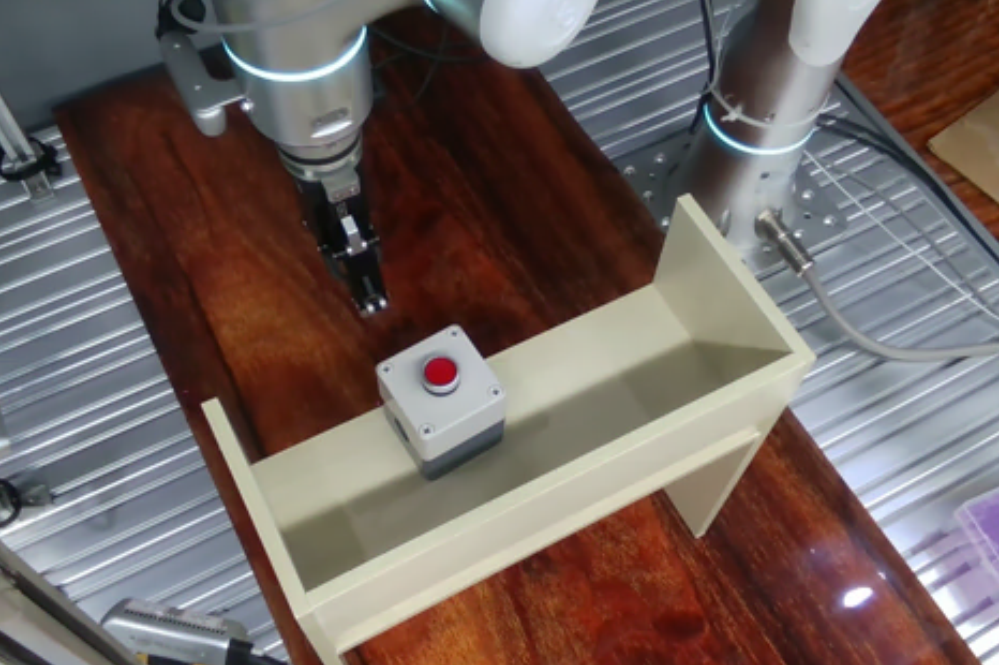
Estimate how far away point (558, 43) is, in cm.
65.5
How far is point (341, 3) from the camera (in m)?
0.648
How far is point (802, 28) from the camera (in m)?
0.911
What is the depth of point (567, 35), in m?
0.655
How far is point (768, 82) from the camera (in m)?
0.990
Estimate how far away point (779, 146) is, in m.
1.068
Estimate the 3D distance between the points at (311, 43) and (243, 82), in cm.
7.4
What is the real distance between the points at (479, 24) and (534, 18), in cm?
3.6
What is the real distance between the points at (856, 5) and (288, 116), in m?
0.538
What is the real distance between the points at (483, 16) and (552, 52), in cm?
6.1
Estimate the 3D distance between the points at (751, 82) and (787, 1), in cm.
11.3
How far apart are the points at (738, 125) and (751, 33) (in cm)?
10.8
